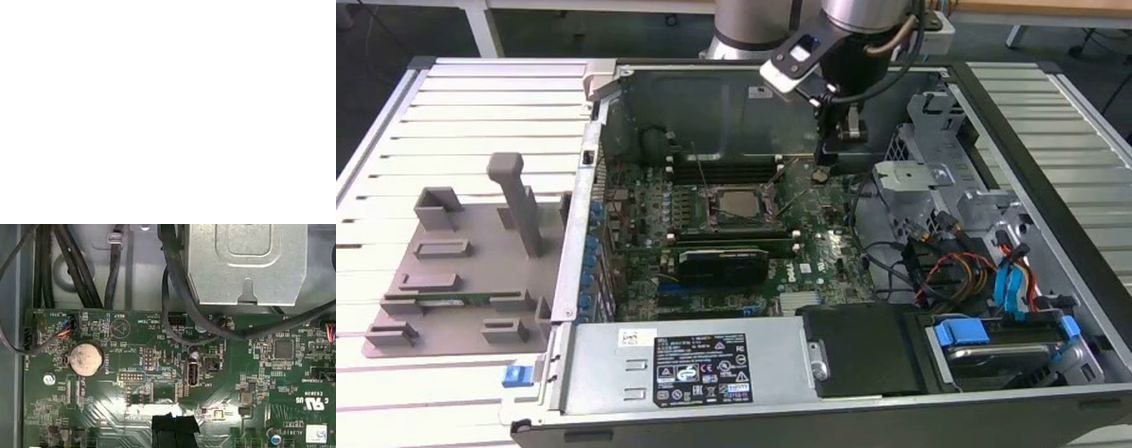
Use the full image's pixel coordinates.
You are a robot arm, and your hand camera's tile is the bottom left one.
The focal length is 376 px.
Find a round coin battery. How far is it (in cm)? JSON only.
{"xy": [84, 357], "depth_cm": 23.0}
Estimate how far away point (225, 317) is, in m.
0.235
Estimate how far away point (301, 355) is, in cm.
23.6
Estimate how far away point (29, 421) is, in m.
0.238
